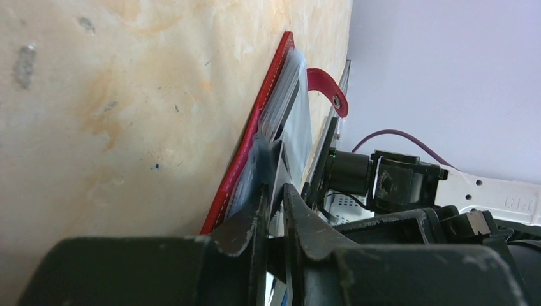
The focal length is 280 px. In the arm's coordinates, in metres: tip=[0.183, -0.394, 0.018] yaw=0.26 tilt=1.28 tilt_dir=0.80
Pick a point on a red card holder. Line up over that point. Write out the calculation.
Red card holder: at (321, 83)
Spot straight below the gripper: (274, 188)
Gap right in the picture ≈ 0.076 m
Gap up in the picture ≈ 0.048 m
Picture right, in the arm's axes = (cos(yaw), sin(yaw)) = (cos(0.26), sin(0.26)) = (0.966, 0.257)
Picture up, in the arm's axes = (-sin(yaw), cos(yaw)) = (-0.257, 0.966)
Move = gap right * picture right + gap up * picture up = 0.076 * (0.966, 0.257) + 0.048 * (-0.257, 0.966) = (0.061, 0.066) m
Goal = tip + move = (0.183, -0.394) + (0.061, 0.066) = (0.244, -0.328) m
Distance to move = sqrt(0.061^2 + 0.066^2) = 0.090 m
Lined up before moving (within 0.02 m)? 0.090 >= 0.02, so no
